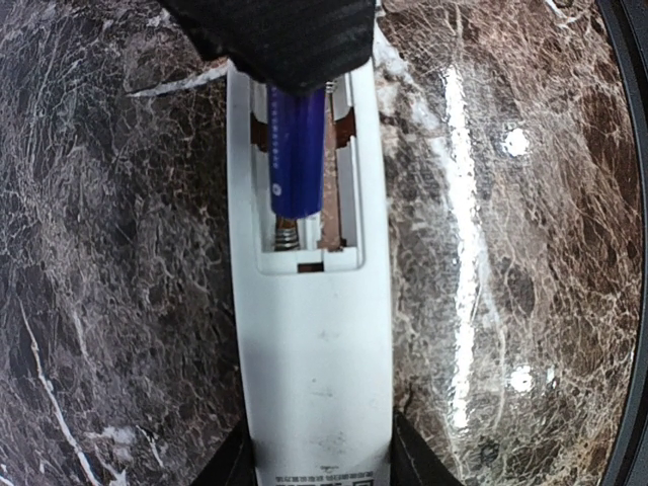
Question: What's the z-distance of point 424,395 from the camera? Measure in centimeters. Roughly is fine.
Answer: 9cm

Question: What's the z-distance of point 507,13 from the camera? Measure in centimeters. Roughly is fine.
Answer: 9cm

Question: What's the z-distance of point 251,157 from the camera? Measure in centimeters. Roughly is fine.
Answer: 8cm

Question: What's the z-distance of point 389,190 from the camera? Measure in centimeters. Roughly is fine.
Answer: 9cm

